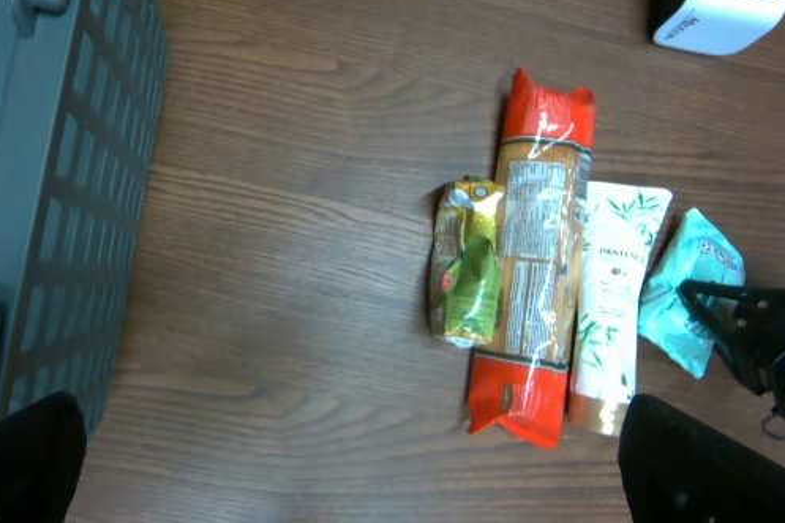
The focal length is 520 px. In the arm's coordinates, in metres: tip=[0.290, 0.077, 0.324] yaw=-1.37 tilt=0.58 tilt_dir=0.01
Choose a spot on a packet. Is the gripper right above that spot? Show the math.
Packet: pixel (463, 263)
Going straight down, the gripper lands at: (293, 325)
Gap right in the picture: about 0.128 m
Gap up in the picture: about 0.051 m
Picture right, in the arm's axes = (cos(yaw), sin(yaw)) = (cos(-1.37), sin(-1.37)) = (0.199, -0.980)
Picture up, in the arm's axes = (-sin(yaw), cos(yaw)) = (0.980, 0.199)
Move = gap right * picture right + gap up * picture up = 0.128 * (0.199, -0.980) + 0.051 * (0.980, 0.199) = (0.075, -0.115) m
Target = tip + move = (0.290, 0.077) + (0.075, -0.115) = (0.365, -0.038) m
Distance to move = sqrt(0.075^2 + (-0.115)^2) = 0.137 m
Lined up (within 0.02 m)? 0.137 >= 0.02, so no
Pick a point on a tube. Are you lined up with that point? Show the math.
Tube: pixel (629, 207)
Going straight down, the gripper lands at: (293, 325)
Gap right in the picture: about 0.285 m
Gap up in the picture: about 0.103 m
Picture right, in the arm's axes = (cos(yaw), sin(yaw)) = (cos(-1.37), sin(-1.37)) = (0.199, -0.980)
Picture up, in the arm's axes = (-sin(yaw), cos(yaw)) = (0.980, 0.199)
Move = gap right * picture right + gap up * picture up = 0.285 * (0.199, -0.980) + 0.103 * (0.980, 0.199) = (0.158, -0.259) m
Target = tip + move = (0.290, 0.077) + (0.158, -0.259) = (0.448, -0.182) m
Distance to move = sqrt(0.158^2 + (-0.259)^2) = 0.303 m
Lined up (within 0.02 m)? 0.303 >= 0.02, so no
